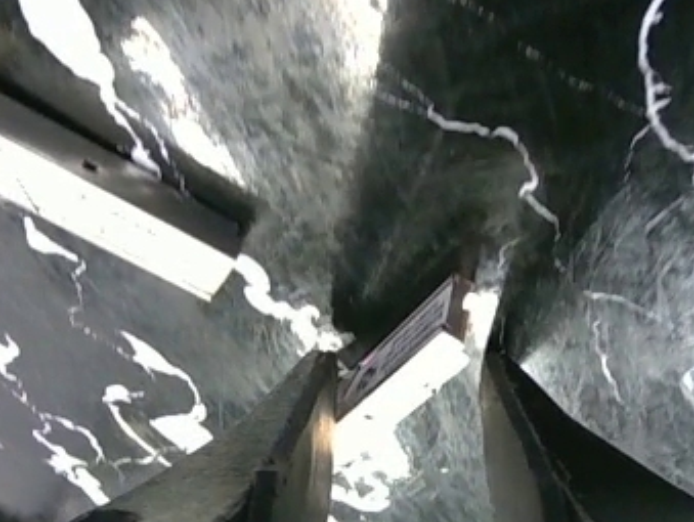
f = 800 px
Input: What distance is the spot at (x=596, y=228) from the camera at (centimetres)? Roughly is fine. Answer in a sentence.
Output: It's 12 cm away.
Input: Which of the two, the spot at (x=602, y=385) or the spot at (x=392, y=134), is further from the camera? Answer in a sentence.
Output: My answer is the spot at (x=602, y=385).
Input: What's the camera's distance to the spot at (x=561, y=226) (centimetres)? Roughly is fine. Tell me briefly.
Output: About 12 cm from the camera.
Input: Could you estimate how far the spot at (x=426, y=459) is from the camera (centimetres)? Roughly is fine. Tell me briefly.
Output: Approximately 18 cm.
